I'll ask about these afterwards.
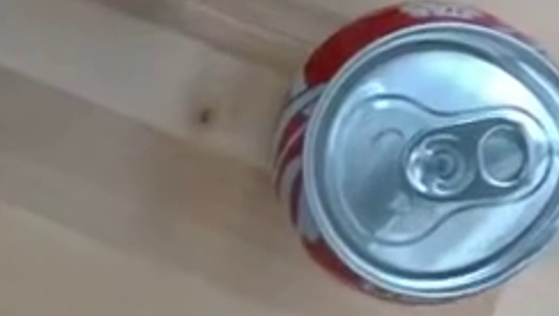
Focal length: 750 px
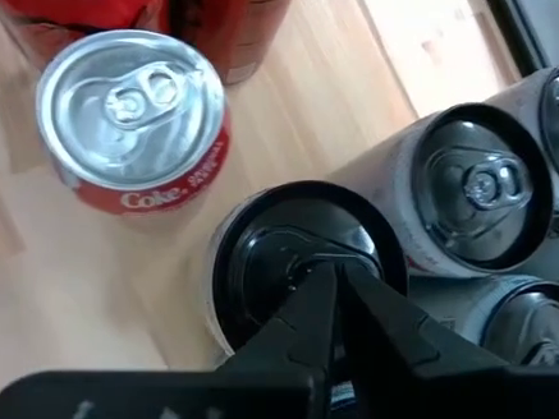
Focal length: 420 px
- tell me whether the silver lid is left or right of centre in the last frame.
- left
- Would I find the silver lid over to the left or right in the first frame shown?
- right
